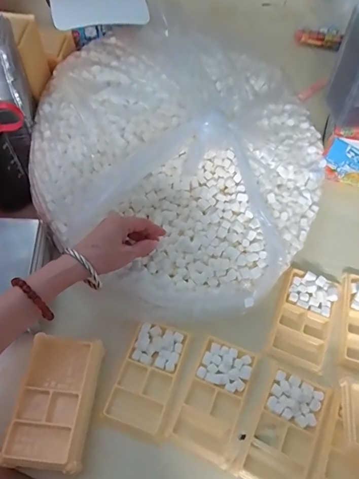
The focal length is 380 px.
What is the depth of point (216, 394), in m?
0.458
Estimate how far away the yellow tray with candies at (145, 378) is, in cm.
47.6
